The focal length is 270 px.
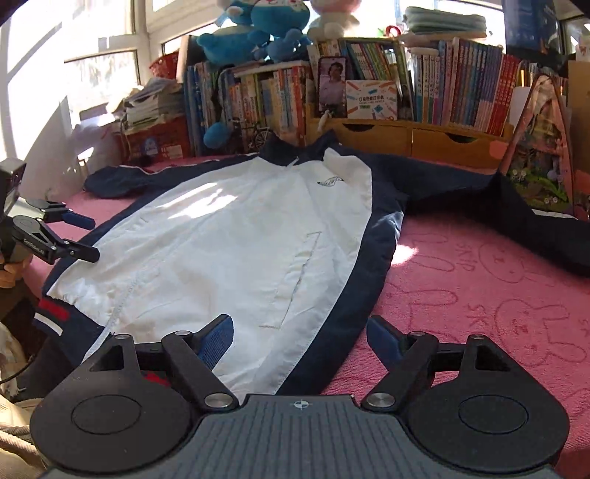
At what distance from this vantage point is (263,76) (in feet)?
2.056

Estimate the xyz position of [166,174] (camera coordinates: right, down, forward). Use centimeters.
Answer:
(-32.1, -19.0, 58.4)

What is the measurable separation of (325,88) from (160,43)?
0.812m

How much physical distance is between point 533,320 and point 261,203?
1.149ft

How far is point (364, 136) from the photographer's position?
59.2 centimetres

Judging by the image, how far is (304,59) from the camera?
0.594 meters

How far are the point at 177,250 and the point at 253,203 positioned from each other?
131 mm

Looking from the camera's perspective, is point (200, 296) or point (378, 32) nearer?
point (200, 296)

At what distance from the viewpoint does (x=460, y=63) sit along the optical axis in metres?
0.439

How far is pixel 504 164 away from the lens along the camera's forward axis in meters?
0.381

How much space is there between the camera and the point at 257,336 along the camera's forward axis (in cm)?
18.6

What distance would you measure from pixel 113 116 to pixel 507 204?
1140 millimetres

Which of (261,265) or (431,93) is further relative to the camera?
(431,93)

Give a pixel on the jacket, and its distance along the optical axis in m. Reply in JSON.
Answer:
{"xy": [221, 239], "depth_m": 0.295}

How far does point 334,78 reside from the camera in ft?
1.899

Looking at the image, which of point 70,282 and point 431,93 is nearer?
point 70,282

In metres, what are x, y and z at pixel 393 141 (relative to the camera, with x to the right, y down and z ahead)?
(0.212, -0.259, 0.574)

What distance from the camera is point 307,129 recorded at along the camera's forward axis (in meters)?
0.637
